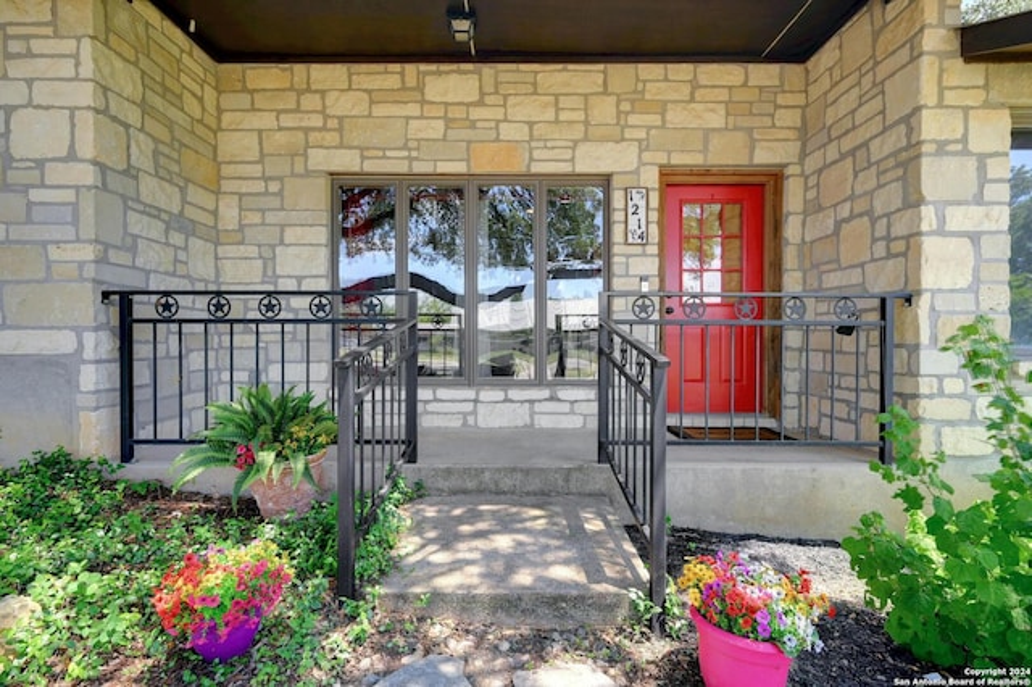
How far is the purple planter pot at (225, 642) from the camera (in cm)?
176.1
